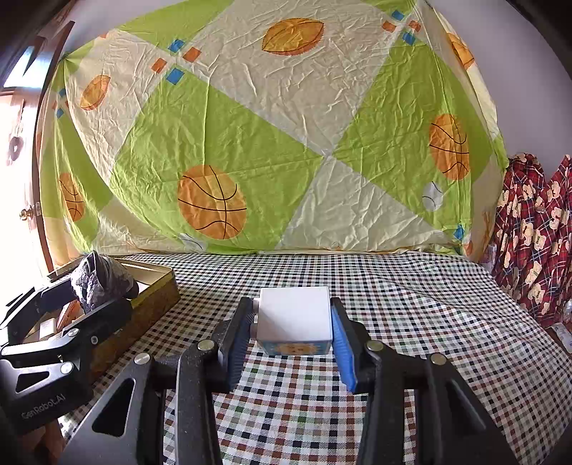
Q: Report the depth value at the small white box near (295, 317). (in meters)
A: Around 0.106 m.
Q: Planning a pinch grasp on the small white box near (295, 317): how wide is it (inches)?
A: Around 1.5 in.
